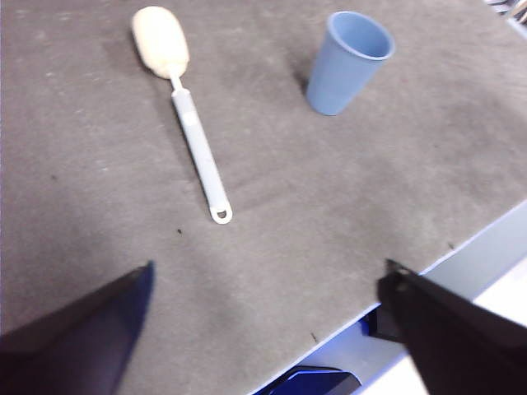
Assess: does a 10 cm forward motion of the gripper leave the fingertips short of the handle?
yes
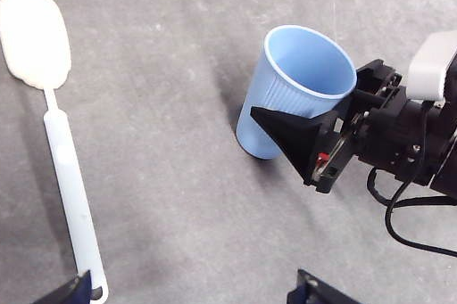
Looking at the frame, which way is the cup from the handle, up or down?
up
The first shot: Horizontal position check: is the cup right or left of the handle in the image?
right
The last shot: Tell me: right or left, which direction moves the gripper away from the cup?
left
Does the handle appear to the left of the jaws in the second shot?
yes
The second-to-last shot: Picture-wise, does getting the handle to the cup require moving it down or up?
up
